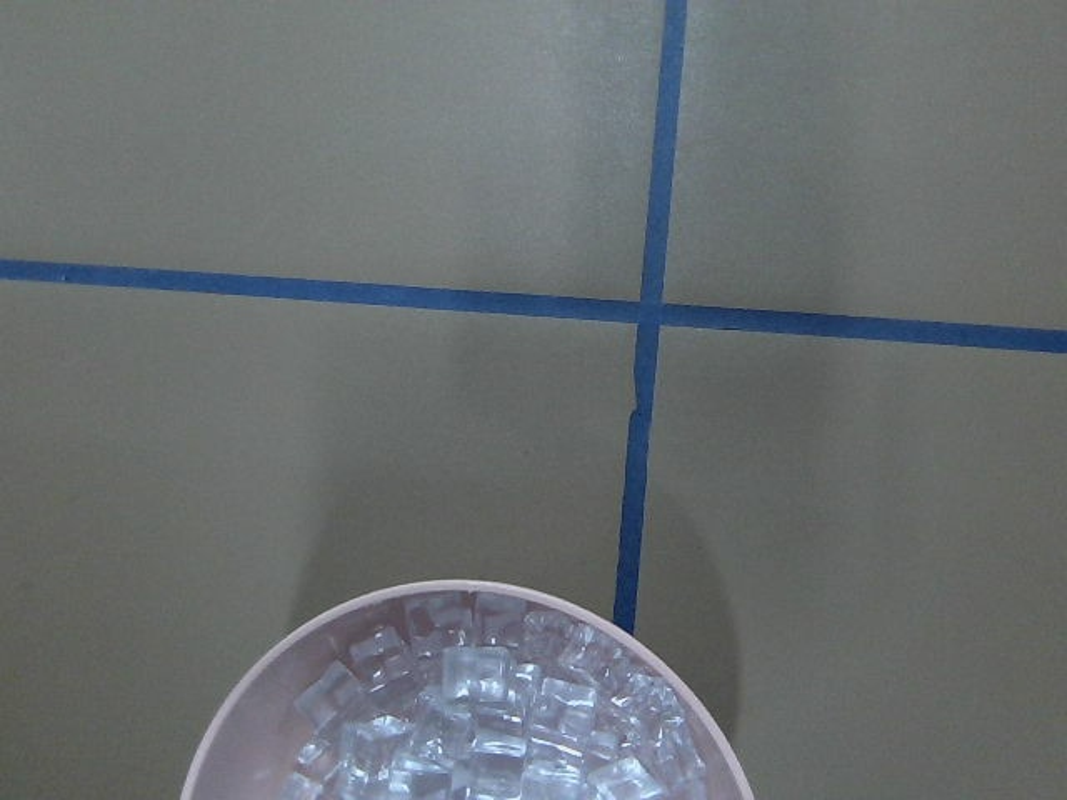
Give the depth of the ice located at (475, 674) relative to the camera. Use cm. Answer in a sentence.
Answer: In this image, the depth of the ice located at (475, 674) is roughly 28.4 cm.
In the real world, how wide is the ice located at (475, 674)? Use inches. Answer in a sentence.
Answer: Edge to edge, the ice located at (475, 674) spans 1.0 in.
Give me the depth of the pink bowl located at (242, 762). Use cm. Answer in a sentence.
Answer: From the viewpoint of this photo, the pink bowl located at (242, 762) is 28.6 cm away.
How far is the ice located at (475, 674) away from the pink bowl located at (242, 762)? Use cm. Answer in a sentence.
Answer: Between the ice located at (475, 674) and the pink bowl located at (242, 762), the distance is 9.3 cm.
